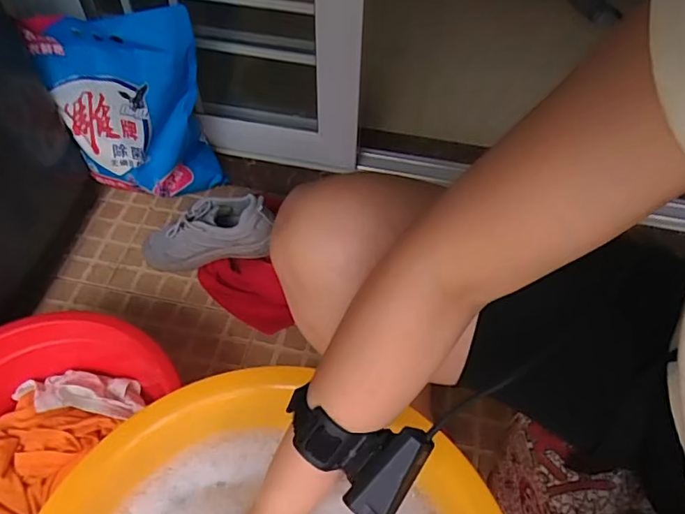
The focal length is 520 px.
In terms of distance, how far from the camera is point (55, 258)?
101.3cm

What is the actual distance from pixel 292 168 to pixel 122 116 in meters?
0.371

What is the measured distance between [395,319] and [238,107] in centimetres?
88.6

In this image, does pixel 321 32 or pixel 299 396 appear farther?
pixel 321 32

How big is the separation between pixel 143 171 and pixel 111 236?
16.2 cm

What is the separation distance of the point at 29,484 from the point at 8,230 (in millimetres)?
482

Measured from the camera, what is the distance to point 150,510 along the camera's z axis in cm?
46.8

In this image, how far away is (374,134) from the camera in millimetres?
1207

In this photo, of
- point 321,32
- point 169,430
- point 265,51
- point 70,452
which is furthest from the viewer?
point 265,51

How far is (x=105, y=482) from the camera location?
0.440 m

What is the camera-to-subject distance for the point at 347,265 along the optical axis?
38.3 centimetres

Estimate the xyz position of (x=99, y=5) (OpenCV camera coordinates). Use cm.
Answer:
(-44.1, -45.5, 95.2)

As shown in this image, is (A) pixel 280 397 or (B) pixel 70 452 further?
(B) pixel 70 452

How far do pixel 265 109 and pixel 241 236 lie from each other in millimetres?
341

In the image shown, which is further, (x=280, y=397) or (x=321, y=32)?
(x=321, y=32)

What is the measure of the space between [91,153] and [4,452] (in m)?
0.516

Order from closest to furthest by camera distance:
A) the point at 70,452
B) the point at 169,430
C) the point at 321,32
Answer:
the point at 169,430 → the point at 70,452 → the point at 321,32

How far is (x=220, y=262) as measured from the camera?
3.160 feet

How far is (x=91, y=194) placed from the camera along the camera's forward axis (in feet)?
3.486

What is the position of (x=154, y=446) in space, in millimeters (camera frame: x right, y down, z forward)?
(-165, 166, 461)

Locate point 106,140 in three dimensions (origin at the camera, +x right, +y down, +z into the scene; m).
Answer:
(-0.429, -0.212, 0.952)

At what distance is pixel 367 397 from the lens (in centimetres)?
35.3

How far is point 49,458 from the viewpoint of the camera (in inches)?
28.54
